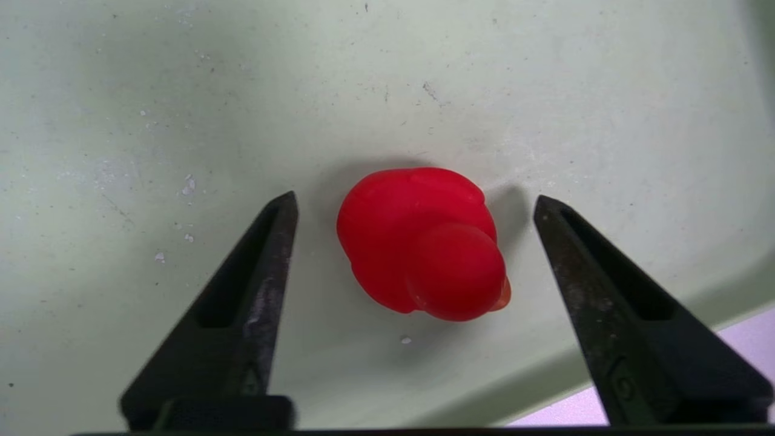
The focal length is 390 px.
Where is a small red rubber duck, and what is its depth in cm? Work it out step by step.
Location: (415, 226)
Opposite edges: (400, 169), (438, 317)
Span in the image = √((438 − 400)² + (317 − 169)²) = 153 px
Actual span ≈ 4.3 cm
Distance = focal length × actual span / span in the image = 390 × 4.3 / 153 = 11.0 cm
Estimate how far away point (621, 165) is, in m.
0.132
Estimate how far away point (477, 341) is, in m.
0.142
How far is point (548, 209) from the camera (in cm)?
11.1
